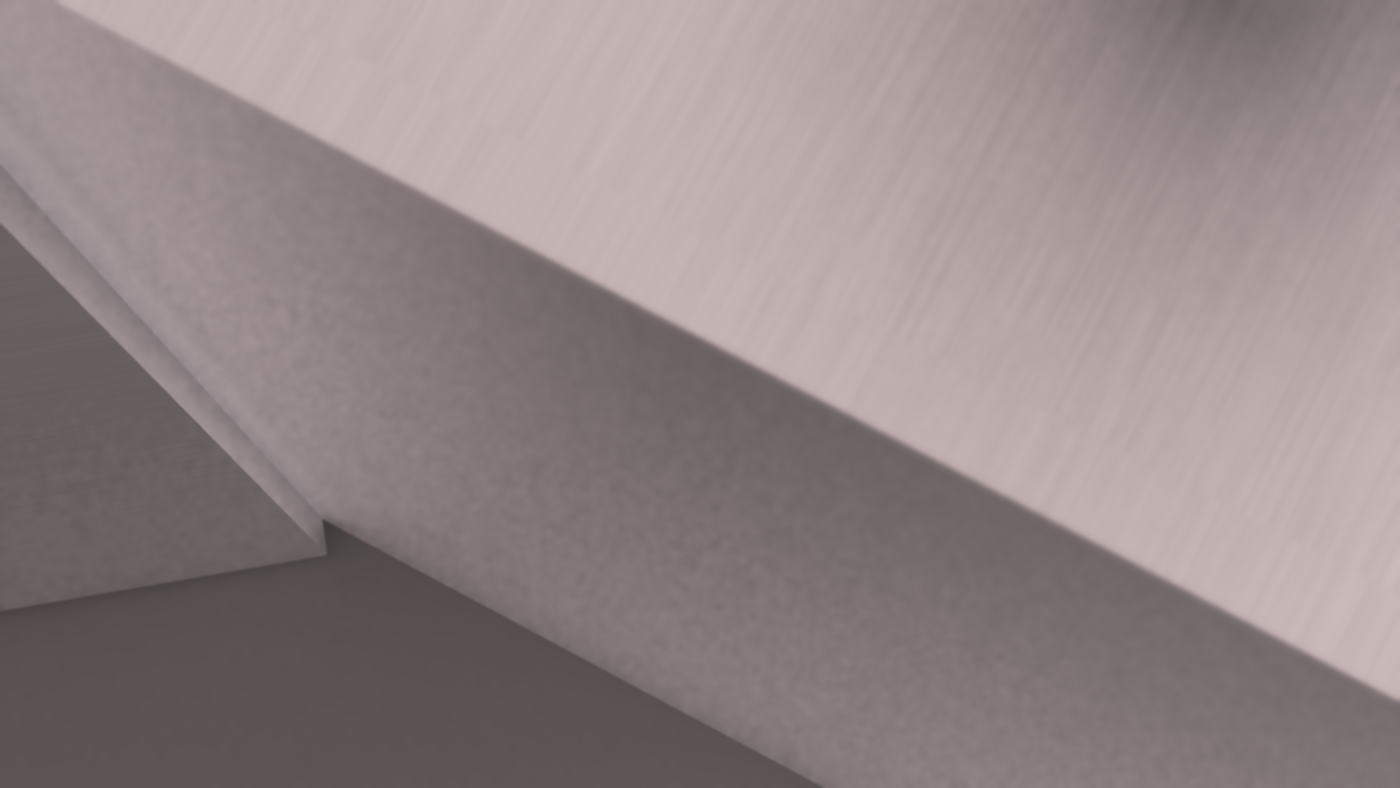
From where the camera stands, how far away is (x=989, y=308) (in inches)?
9.32

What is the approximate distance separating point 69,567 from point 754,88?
0.415 meters

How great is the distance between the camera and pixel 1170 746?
31.8cm

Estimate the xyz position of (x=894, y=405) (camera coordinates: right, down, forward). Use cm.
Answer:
(1.7, 0.1, 23.5)

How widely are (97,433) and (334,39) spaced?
26.2 centimetres

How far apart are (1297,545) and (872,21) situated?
60mm

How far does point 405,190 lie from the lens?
9.51 inches

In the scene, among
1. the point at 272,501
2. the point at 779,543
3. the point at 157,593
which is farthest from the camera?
the point at 157,593

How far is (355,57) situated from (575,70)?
0.020m

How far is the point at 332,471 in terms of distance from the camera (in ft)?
1.761

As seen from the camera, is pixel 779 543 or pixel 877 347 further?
pixel 779 543

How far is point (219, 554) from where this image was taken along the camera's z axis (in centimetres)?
64.0

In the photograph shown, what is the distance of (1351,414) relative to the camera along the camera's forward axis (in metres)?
0.235

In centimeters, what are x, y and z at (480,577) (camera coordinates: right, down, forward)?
(-4.9, 4.1, 59.5)

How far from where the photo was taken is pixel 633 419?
0.295m

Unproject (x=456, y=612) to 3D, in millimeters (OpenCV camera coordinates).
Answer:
(-61, 55, 669)

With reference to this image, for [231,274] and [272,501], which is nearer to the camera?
[231,274]

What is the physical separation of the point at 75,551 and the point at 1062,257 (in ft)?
1.334

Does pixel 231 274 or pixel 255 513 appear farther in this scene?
pixel 255 513

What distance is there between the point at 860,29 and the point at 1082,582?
0.056m

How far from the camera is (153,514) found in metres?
0.576

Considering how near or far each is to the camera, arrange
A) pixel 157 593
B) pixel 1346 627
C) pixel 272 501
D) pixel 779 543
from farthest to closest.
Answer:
pixel 157 593
pixel 272 501
pixel 779 543
pixel 1346 627

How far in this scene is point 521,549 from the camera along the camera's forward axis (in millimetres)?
490
